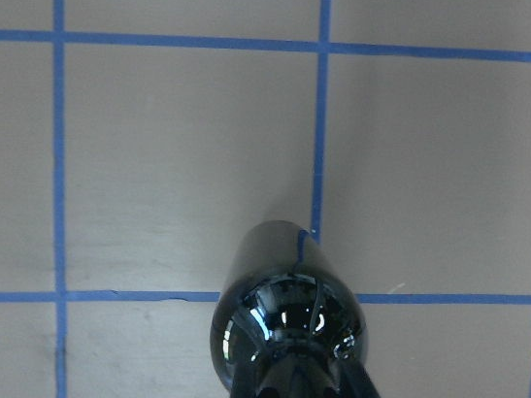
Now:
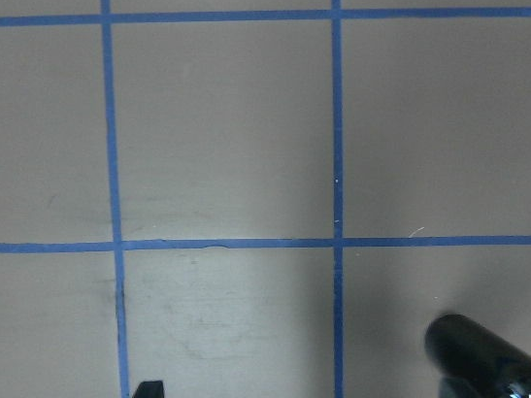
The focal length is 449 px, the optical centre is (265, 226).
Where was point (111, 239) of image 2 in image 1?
[53, 288]
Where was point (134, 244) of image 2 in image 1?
[80, 294]
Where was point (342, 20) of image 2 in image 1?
[329, 55]
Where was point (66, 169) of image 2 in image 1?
[0, 206]
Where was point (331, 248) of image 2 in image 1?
hidden
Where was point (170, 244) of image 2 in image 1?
[122, 295]
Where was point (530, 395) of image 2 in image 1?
out of view
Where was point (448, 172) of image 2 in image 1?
[433, 226]
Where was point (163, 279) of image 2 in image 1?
[113, 334]
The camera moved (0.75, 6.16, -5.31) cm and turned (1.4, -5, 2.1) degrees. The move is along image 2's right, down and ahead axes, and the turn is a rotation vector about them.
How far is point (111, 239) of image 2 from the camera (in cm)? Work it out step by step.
Match in image 1: (53, 288)
Lens distortion: small
Without the rotation = (53, 288) rotated by (-1.4, 5, -2.1) degrees = (101, 304)
Parallax in y = 304 - 239 = 65 px
Pixels from centre = 304 - 226 = 78 px
Depth = (focal length * move down - pixels from centre * move ahead) / parallax = (449 * 6.16 - 78 * (-5.31)) / 65 = (2765.84 - (-414.18)) / 65 = 3180.02 / 65 = 48.9 cm
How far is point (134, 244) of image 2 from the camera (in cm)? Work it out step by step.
Match in image 1: (80, 294)
Lens distortion: small
Without the rotation = (80, 294) rotated by (-1.4, 5, -2.1) degrees = (126, 309)
Parallax in y = 309 - 244 = 65 px
Pixels from centre = 309 - 226 = 83 px
Depth = (focal length * move down - pixels from centre * move ahead) / parallax = (449 * 6.16 - 83 * (-5.31)) / 65 = (2765.84 - (-440.73)) / 65 = 3206.57 / 65 = 49.3 cm
